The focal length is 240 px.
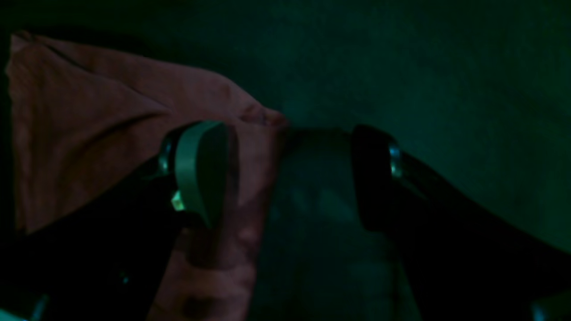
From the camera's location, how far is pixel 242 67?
0.519ft

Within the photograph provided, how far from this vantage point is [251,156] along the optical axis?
15.9 centimetres

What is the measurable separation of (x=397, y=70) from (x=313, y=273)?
15.3cm

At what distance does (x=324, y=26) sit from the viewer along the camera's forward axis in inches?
5.69

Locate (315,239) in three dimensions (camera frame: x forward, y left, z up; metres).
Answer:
(0.180, -0.021, -0.058)

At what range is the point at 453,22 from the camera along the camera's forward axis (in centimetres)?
13.4

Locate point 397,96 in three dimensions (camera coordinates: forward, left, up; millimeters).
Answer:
(148, -67, 39)

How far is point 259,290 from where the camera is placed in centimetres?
19.8

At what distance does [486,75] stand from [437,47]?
3.2cm

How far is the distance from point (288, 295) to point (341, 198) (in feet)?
0.31

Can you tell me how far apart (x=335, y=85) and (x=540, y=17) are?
0.11m

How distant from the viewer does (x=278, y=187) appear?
174 mm

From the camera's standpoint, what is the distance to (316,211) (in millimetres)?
174

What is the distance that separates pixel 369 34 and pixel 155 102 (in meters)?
0.14

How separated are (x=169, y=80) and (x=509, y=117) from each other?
0.21 meters

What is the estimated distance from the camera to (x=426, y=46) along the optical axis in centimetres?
13.9

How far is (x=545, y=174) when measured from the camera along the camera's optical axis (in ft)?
0.47

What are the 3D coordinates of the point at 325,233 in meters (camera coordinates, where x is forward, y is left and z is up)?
(0.177, -0.029, -0.053)
